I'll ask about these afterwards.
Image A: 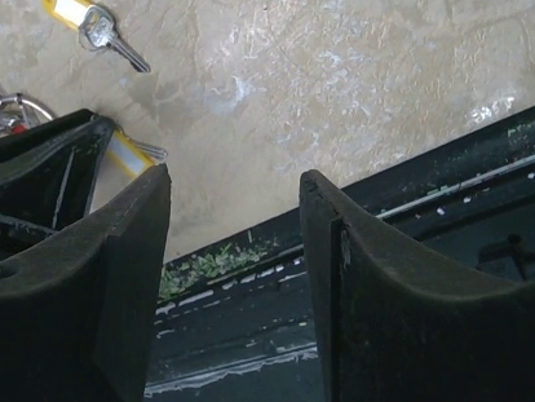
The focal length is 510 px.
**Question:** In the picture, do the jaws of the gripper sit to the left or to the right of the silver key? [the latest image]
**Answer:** right

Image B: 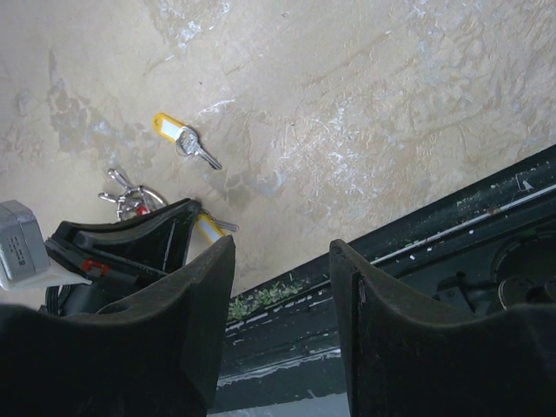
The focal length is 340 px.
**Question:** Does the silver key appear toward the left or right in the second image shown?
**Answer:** left

